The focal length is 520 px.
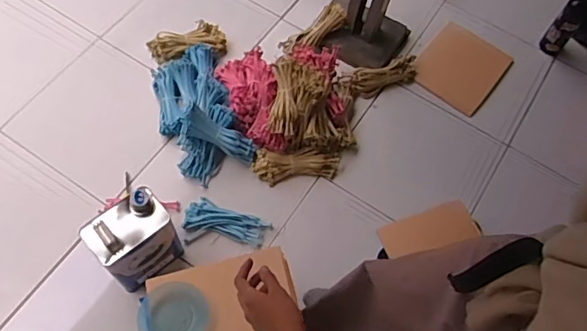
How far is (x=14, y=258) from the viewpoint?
1244 millimetres

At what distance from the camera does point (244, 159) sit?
131.8 centimetres

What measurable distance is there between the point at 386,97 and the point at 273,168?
0.391 meters

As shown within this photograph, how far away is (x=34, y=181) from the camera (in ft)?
4.325

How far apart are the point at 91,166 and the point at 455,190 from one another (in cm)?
95.2

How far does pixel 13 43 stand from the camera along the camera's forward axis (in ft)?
4.829

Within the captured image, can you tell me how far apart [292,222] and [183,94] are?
0.450 meters

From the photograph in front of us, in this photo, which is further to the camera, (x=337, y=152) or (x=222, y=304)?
(x=337, y=152)

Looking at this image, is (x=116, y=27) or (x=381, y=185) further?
(x=116, y=27)

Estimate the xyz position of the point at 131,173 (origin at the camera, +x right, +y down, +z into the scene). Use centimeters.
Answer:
(-41.6, 2.1, 133.8)

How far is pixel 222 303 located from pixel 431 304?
0.439 metres

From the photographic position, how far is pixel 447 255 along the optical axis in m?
0.704

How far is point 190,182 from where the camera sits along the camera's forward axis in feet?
4.347

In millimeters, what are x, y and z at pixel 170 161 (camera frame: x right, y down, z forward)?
(-317, -10, 1350)

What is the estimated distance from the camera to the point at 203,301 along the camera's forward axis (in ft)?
3.226

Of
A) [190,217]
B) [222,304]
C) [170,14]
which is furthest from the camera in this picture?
[170,14]

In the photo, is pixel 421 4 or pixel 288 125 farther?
pixel 421 4

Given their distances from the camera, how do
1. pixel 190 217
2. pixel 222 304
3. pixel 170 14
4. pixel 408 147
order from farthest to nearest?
pixel 170 14 → pixel 408 147 → pixel 190 217 → pixel 222 304

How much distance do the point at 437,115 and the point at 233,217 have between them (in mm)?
635

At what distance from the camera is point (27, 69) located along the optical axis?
145.1 centimetres

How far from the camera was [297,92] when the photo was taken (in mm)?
1292

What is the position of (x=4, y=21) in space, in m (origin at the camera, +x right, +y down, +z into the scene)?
(-0.825, -0.412, 1.490)

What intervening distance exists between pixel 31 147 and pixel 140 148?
281 millimetres
